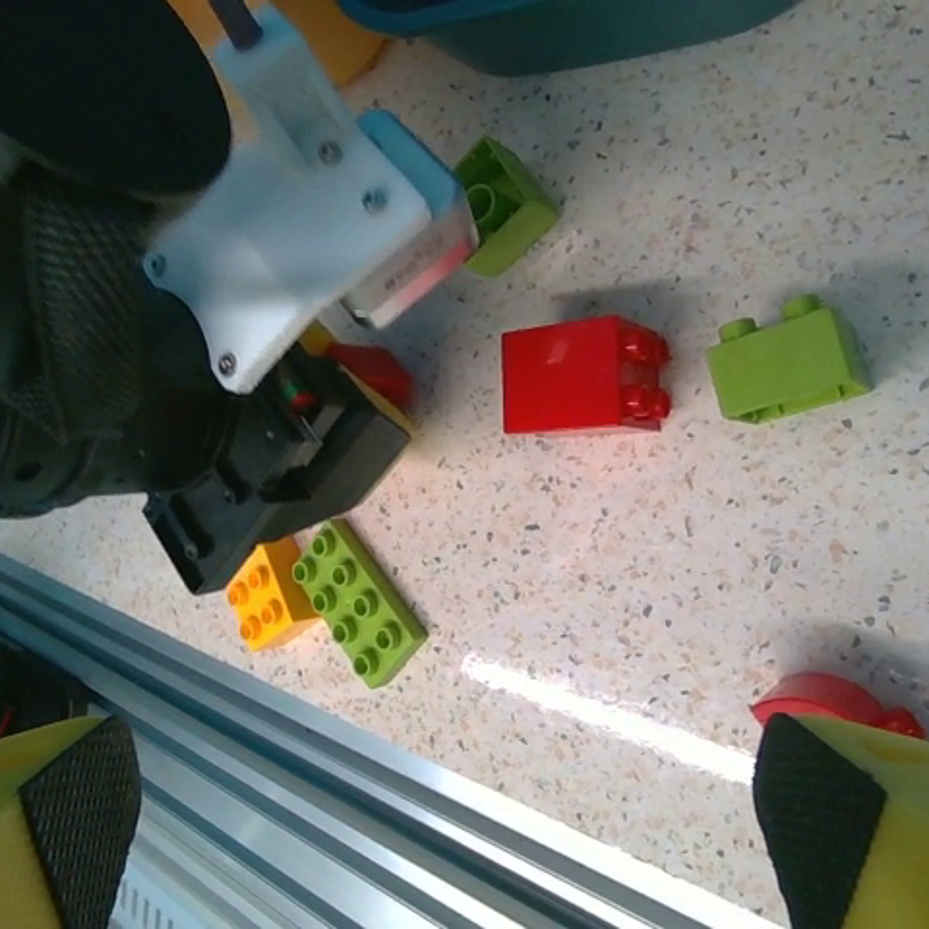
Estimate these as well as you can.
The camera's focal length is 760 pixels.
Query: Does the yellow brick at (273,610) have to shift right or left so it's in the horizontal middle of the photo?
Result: right
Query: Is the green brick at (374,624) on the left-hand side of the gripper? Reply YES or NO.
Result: YES
